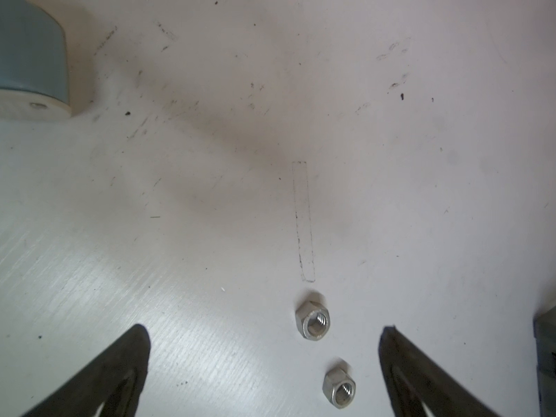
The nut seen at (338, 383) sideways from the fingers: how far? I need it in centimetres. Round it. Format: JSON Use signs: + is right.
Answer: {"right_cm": 6}
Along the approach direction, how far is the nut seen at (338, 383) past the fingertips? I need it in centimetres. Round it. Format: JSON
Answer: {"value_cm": 5}
